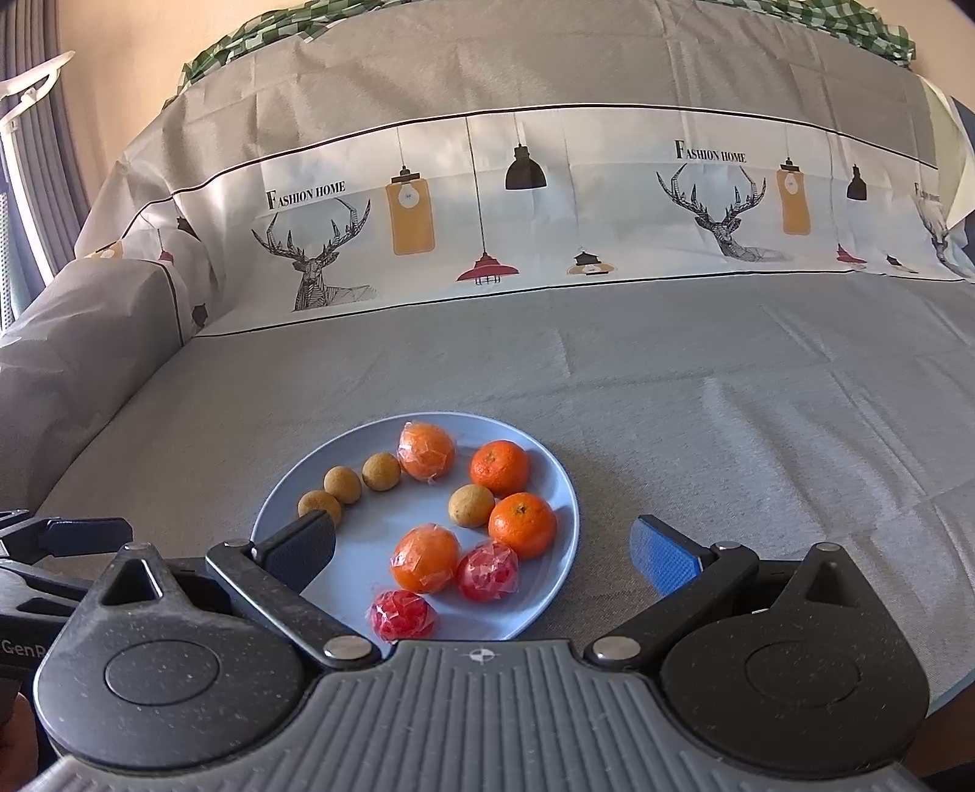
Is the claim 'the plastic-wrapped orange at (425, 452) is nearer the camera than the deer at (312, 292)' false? No.
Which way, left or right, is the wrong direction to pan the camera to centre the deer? Right.
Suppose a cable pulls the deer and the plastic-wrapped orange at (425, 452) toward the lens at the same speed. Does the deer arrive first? No.
